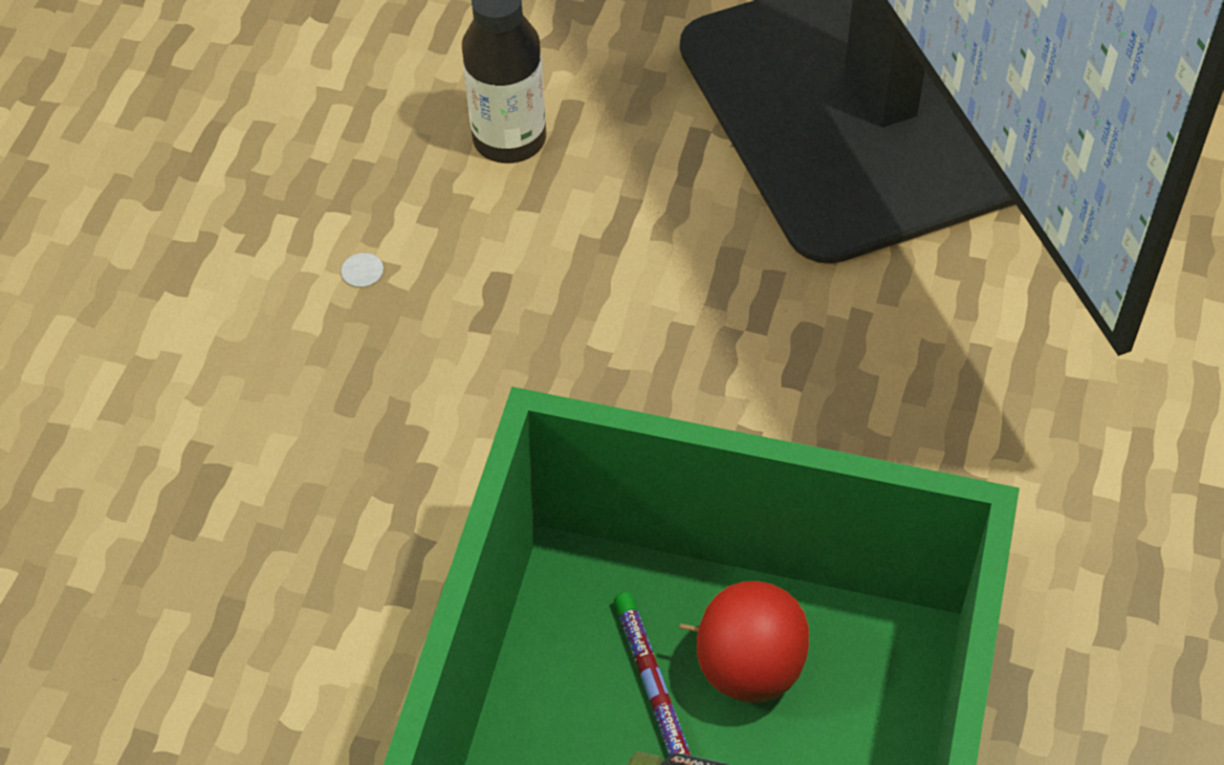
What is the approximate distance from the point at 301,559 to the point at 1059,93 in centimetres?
47.6

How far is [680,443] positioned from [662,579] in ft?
0.381

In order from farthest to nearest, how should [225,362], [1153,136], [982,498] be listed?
[225,362]
[982,498]
[1153,136]

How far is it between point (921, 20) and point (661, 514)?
319 millimetres

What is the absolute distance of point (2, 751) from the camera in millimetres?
1008

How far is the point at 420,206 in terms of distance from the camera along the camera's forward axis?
47.66 inches

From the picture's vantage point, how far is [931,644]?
3.376 ft

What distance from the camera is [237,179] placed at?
1226 millimetres

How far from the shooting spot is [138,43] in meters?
1.295

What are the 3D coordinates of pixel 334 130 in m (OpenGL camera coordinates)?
(-0.180, 0.163, -1.248)

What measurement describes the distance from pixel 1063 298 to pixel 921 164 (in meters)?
0.126

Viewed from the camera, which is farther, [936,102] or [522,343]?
[936,102]

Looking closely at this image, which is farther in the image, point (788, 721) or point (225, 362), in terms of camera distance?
point (225, 362)

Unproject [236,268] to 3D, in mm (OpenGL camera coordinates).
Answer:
(-231, 70, -1186)

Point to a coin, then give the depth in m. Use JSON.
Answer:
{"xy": [362, 271], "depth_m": 1.180}

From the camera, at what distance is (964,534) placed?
971 millimetres

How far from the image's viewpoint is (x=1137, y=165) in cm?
90.8

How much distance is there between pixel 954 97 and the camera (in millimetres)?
1080
